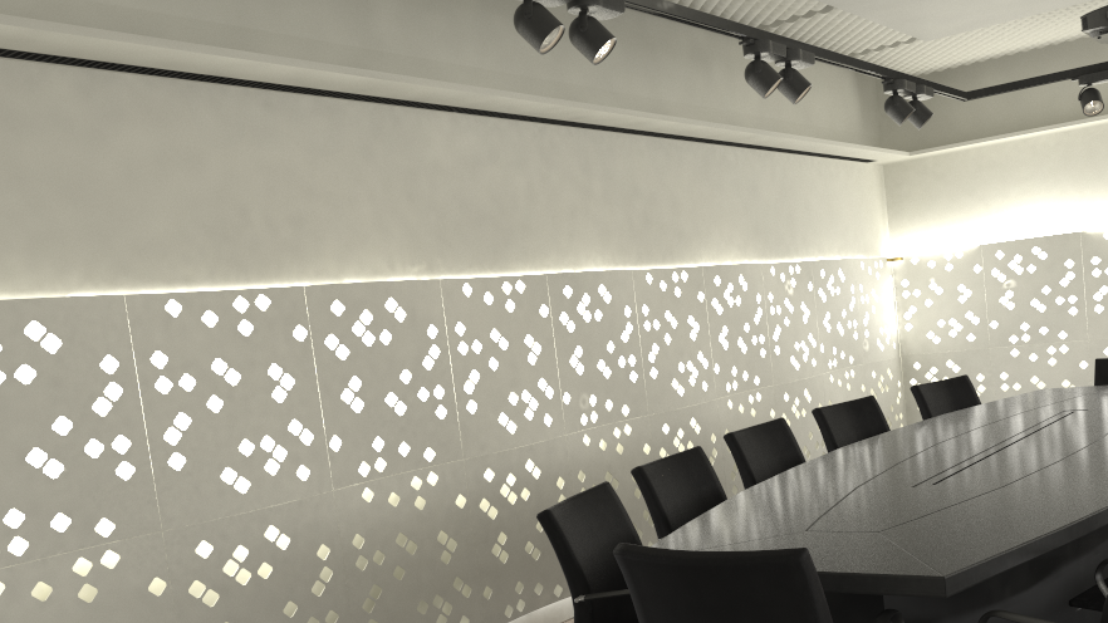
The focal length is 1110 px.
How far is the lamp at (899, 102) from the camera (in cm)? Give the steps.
Opposite edges: (898, 79), (900, 124)
Real span ≈ 19.5 cm
Span in the image = sqrt((900 - 898)^2 + (124 - 79)^2) = 45 px
Distance = focal length * real span / span in the image = 1110 * 19.5 / 45 = 481.0 cm
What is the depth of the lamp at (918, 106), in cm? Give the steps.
Opposite edges: (913, 83), (919, 128)
Real span ≈ 20.3 cm
Span in the image = sqrt((919 - 913)^2 + (128 - 83)^2) = 45 px
Distance = focal length * real span / span in the image = 1110 * 20.3 / 45 = 500.7 cm
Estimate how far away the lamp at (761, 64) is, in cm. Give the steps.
Opposite edges: (754, 38), (766, 97)
Real span ≈ 20.5 cm
Span in the image = sqrt((766 - 754)^2 + (97 - 38)^2) = 60 px
Distance = focal length * real span / span in the image = 1110 * 20.5 / 60 = 379.2 cm
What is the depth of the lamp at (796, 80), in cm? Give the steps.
Opposite edges: (799, 49), (793, 104)
Real span ≈ 19.6 cm
Span in the image = sqrt((799 - 793)^2 + (104 - 49)^2) = 55 px
Distance = focal length * real span / span in the image = 1110 * 19.6 / 55 = 395.6 cm
